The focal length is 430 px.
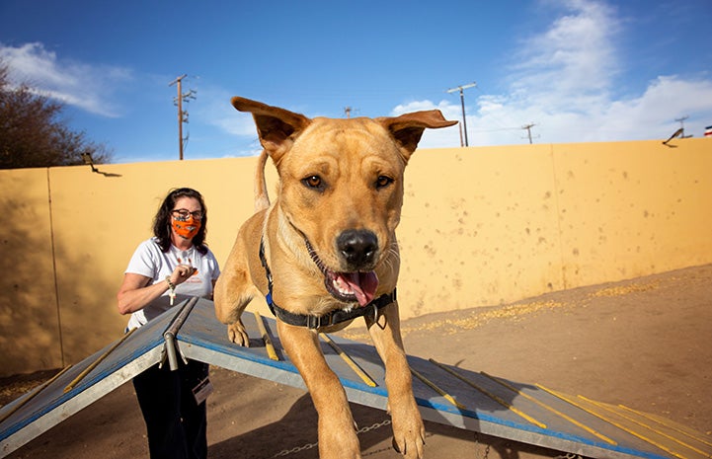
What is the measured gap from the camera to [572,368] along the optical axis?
579 cm

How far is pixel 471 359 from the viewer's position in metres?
6.57

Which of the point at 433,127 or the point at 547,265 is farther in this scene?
the point at 547,265

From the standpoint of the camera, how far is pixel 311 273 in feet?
7.85

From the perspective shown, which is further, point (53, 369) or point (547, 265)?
point (547, 265)

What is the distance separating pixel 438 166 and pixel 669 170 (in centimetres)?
705

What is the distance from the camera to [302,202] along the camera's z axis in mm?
2252

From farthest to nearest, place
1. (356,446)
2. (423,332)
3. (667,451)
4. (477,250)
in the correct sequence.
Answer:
(477,250)
(423,332)
(667,451)
(356,446)

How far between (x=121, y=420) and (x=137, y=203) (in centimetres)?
436

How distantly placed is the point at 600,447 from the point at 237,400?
444cm

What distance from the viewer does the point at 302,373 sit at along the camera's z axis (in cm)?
224

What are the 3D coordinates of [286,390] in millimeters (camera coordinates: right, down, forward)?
(-948, 2208, 5957)

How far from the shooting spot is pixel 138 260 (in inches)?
146

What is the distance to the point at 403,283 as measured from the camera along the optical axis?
31.0ft

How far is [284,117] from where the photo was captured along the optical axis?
2.45 meters

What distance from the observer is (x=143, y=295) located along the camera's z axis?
11.4 ft

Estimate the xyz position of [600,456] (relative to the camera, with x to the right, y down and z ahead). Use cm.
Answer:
(153, 141, 271)

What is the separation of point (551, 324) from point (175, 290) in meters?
6.79

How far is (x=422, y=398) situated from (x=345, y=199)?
47.5 inches

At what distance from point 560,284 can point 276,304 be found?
975cm

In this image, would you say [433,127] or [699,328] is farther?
[699,328]

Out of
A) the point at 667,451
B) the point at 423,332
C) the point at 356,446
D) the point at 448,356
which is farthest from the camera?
the point at 423,332

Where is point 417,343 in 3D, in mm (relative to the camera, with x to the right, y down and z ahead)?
(1082, 2007, 7676)
